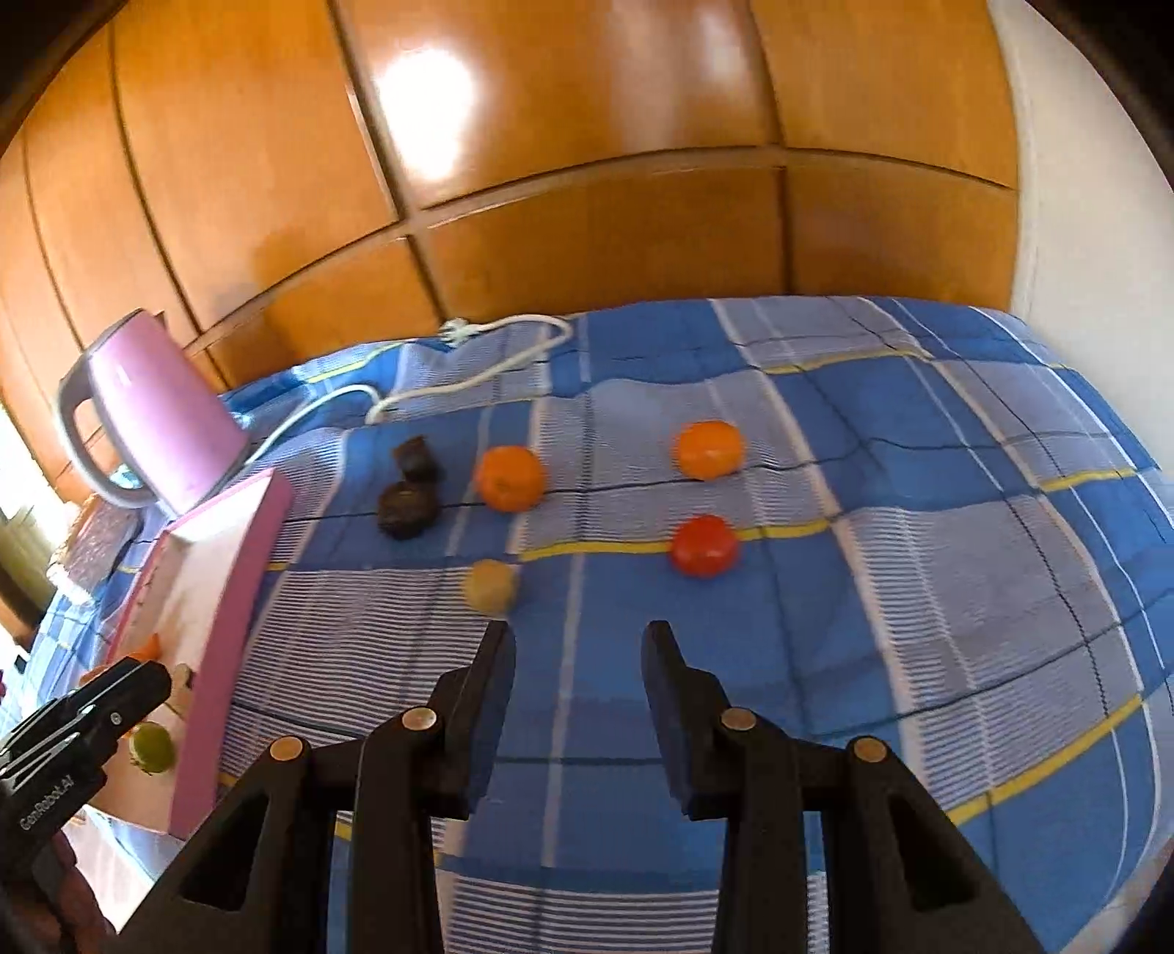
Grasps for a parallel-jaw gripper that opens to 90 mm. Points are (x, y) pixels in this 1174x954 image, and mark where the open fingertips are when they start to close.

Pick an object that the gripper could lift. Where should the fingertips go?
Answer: [[454, 619], [536, 569]]

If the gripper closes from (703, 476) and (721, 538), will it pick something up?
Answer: No

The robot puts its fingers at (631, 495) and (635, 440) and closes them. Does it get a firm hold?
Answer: No

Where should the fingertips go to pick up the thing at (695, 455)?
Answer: [[662, 456], [759, 459]]

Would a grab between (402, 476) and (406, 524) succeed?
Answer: No

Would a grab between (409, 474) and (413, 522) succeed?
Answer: No

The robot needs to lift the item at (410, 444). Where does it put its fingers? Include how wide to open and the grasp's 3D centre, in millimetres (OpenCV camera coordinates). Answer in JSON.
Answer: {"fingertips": [[374, 506], [453, 485]], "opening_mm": 61, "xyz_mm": [-107, -9, 281]}

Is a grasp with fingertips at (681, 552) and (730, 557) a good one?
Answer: No

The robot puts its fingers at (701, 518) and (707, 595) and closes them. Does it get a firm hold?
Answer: Yes

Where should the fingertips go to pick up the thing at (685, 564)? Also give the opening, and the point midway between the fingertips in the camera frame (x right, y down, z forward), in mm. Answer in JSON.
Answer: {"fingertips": [[633, 560], [773, 547]], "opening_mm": 67, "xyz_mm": [59, 21, 204]}

